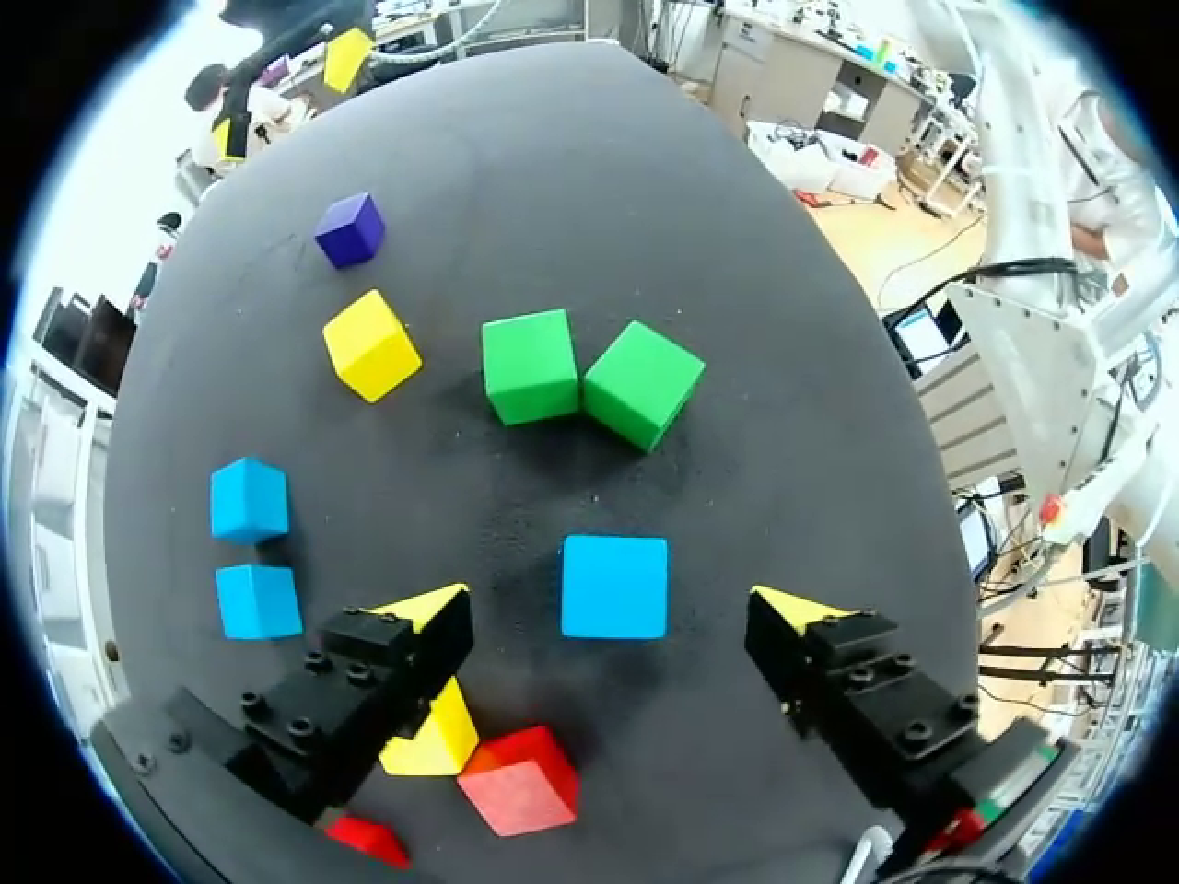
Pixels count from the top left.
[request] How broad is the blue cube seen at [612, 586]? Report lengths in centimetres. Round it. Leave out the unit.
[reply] 3
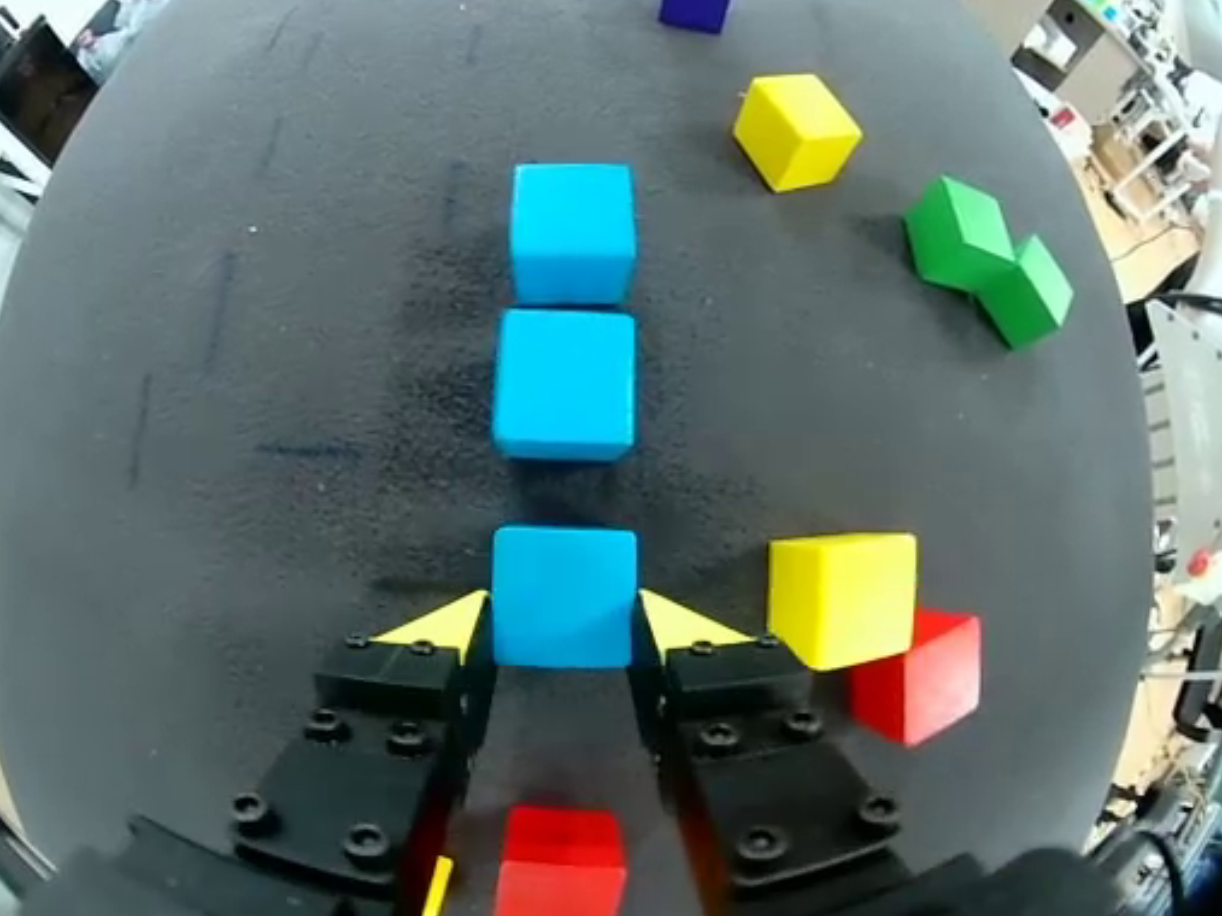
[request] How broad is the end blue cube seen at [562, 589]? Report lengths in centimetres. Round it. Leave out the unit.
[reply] 3
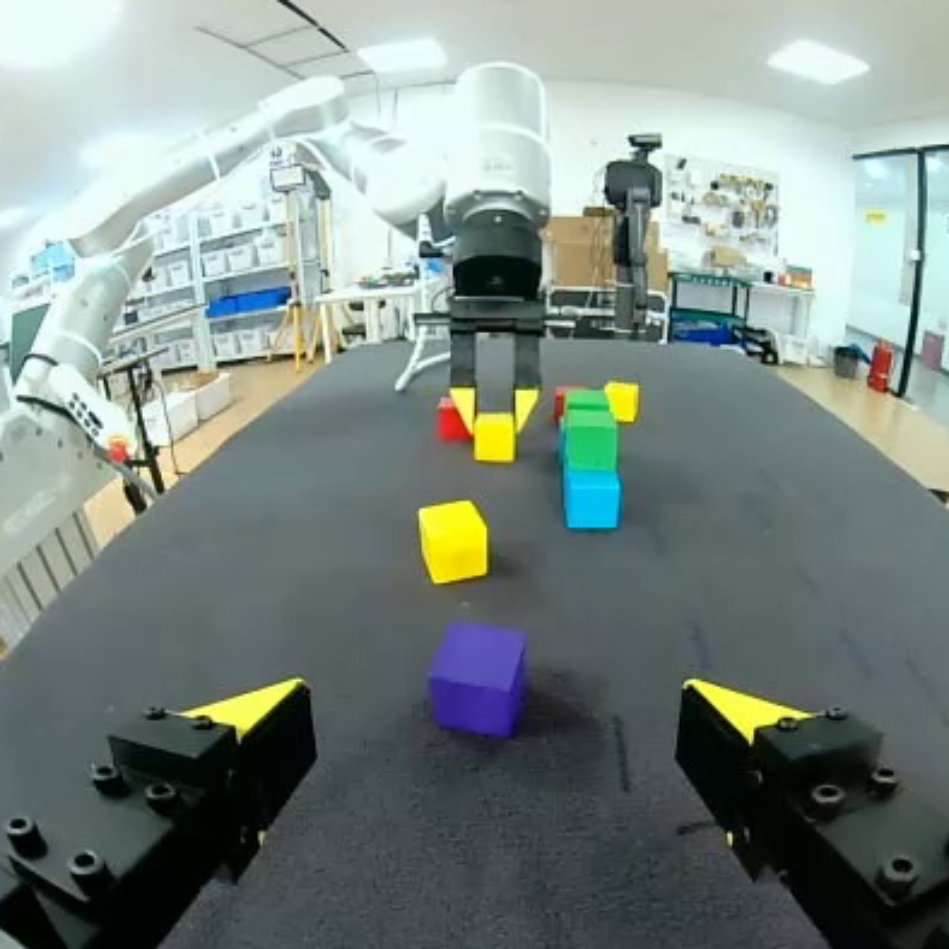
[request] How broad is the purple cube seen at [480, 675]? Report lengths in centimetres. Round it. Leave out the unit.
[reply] 3
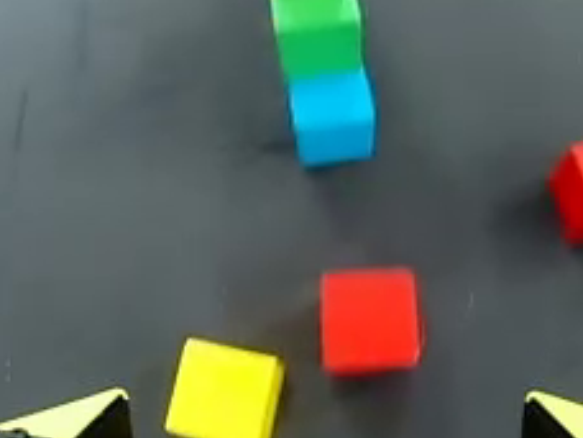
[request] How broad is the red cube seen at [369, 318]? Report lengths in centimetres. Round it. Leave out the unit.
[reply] 3
